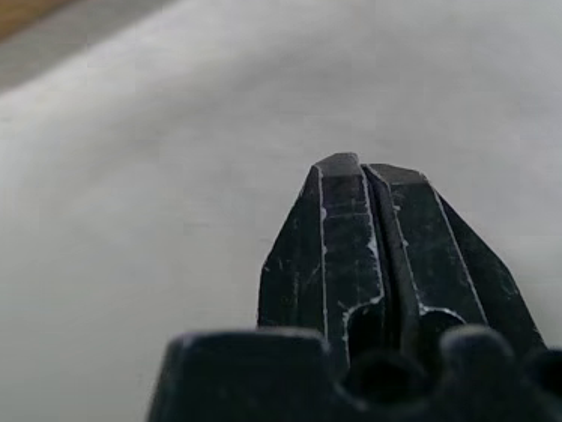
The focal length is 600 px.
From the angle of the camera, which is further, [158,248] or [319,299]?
[158,248]

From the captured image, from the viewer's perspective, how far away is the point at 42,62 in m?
0.134

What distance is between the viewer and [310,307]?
6.6 cm

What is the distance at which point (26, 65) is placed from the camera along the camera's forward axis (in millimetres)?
134

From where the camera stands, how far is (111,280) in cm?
11.7

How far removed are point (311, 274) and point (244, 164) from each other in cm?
6.0

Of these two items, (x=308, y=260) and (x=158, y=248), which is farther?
(x=158, y=248)

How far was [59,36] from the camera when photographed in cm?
13.6

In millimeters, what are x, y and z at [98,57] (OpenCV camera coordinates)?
(-41, -35, 134)

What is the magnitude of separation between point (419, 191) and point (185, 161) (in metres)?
0.058

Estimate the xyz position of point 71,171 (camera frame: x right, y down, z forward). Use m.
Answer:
(-0.044, -0.008, 0.127)

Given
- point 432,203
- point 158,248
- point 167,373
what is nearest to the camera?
point 167,373

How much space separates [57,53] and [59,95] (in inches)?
0.42

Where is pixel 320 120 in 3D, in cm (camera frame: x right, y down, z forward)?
(0.9, -2.0, 13.0)

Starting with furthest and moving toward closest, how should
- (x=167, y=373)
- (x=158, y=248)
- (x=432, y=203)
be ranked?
1. (x=158, y=248)
2. (x=432, y=203)
3. (x=167, y=373)

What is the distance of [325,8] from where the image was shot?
140 mm

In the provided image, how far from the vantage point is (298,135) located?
0.129m

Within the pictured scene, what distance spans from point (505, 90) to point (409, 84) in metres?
0.022

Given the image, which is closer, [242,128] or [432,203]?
[432,203]

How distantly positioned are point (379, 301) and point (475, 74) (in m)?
0.086

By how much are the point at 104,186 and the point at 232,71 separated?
0.038 meters

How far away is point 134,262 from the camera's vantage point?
0.389 ft

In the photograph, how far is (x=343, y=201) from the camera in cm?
8.0
